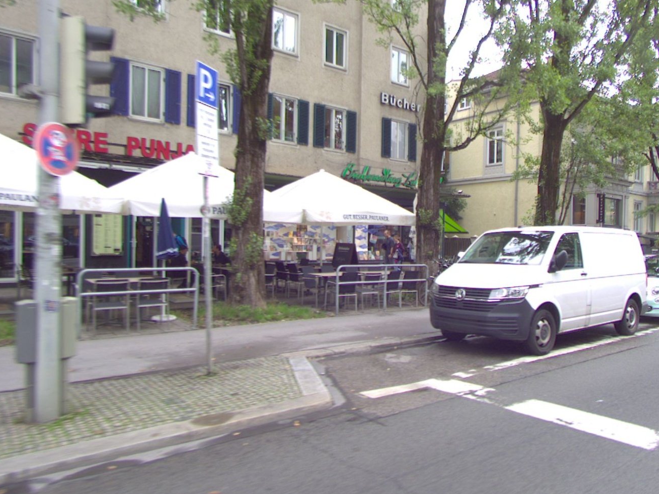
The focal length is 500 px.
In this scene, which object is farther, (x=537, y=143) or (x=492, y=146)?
(x=492, y=146)

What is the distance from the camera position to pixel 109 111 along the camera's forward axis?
14.8ft

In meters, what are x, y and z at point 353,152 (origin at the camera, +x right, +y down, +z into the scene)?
(1.01, -3.68, 20.29)

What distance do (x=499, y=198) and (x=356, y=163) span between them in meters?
13.6

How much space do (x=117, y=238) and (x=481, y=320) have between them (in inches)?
452

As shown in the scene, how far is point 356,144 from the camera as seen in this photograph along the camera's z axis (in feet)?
66.6

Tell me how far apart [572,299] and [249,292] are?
19.7 ft

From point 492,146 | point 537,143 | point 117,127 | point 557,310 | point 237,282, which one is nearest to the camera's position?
point 557,310

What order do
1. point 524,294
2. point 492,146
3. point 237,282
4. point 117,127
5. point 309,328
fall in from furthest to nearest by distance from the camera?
point 492,146, point 117,127, point 237,282, point 309,328, point 524,294

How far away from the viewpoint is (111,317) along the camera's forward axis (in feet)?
30.1

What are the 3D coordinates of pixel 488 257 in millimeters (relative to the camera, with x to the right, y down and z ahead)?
(2639, 164, 8190)

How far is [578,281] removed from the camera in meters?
7.73

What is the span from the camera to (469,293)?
7.37 meters

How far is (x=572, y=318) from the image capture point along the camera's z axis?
299 inches

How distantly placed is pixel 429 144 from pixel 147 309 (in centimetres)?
825

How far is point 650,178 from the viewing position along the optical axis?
36663 millimetres

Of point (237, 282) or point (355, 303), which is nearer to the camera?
point (237, 282)

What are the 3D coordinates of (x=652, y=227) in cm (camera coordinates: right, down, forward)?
(2460, -143, 3671)

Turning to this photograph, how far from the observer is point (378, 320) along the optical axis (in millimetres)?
9833

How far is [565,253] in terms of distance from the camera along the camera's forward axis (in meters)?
7.31

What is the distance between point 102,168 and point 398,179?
10645 millimetres

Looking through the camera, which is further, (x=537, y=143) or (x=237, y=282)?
(x=537, y=143)

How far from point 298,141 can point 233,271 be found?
9.49 meters
